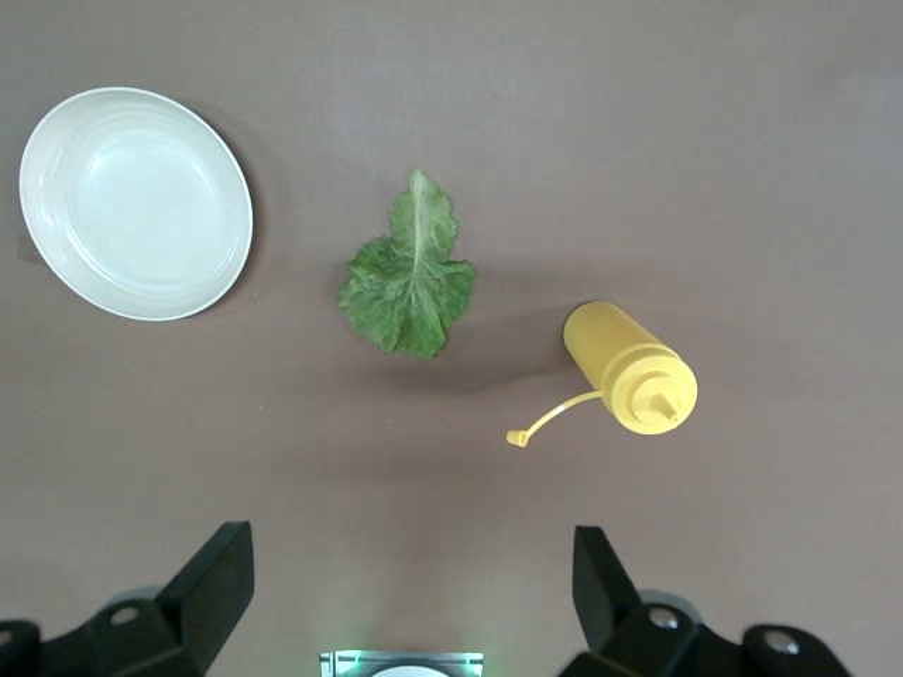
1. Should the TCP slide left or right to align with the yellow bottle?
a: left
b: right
b
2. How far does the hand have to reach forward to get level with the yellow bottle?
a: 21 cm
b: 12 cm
a
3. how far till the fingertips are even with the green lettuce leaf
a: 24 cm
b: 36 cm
b
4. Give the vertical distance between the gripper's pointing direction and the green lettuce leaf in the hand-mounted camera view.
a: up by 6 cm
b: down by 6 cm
a
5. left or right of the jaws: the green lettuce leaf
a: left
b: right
a
